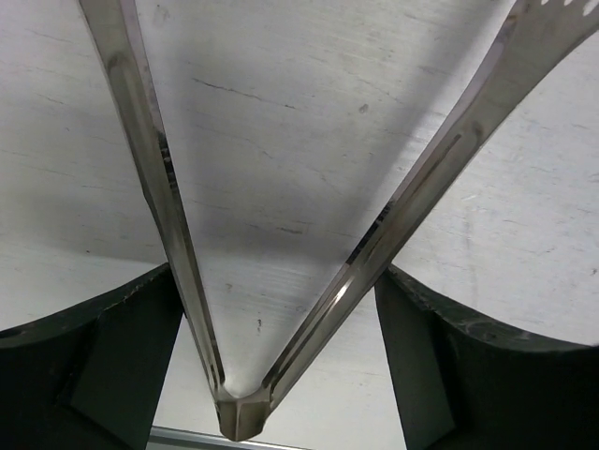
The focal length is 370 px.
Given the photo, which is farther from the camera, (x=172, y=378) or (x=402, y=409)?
(x=172, y=378)

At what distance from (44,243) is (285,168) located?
105 millimetres

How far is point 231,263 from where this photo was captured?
0.504 feet

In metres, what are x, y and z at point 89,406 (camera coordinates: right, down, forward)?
(-0.045, 0.040, 0.081)

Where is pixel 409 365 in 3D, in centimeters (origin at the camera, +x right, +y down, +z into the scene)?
(3.4, 3.9, 10.5)

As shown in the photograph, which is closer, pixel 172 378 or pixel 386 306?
pixel 386 306

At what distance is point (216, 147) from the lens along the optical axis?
0.406ft

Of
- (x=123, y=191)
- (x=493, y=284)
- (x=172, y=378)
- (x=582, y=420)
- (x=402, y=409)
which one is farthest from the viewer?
(x=172, y=378)

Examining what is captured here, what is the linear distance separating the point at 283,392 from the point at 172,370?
62 millimetres

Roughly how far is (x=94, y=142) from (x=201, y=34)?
5.2 cm

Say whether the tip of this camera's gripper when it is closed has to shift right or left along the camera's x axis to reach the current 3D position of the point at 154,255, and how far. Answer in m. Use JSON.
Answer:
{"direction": "left", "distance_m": 0.052}

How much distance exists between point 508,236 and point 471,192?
0.092ft

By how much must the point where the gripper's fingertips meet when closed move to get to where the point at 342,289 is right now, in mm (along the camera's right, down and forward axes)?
(27, 9, 9)

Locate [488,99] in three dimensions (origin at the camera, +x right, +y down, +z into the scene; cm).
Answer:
(6.1, -4.0, 11.3)

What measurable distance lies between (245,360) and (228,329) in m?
0.025

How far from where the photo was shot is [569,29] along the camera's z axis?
0.101 metres

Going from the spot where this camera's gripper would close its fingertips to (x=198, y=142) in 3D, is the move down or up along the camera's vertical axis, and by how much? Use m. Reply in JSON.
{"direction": "up", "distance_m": 0.045}

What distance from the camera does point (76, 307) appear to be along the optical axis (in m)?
0.094

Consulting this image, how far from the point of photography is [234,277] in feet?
0.518

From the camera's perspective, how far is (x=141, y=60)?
0.108 m

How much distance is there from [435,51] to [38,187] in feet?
0.467

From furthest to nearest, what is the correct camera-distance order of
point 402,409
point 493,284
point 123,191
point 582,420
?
point 493,284
point 123,191
point 402,409
point 582,420

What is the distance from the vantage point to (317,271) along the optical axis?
15.5 centimetres

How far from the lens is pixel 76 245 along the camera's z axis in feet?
0.491

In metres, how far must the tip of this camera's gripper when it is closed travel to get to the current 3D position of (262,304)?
0.027

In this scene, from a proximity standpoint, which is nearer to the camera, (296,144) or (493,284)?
(296,144)

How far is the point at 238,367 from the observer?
0.645 feet
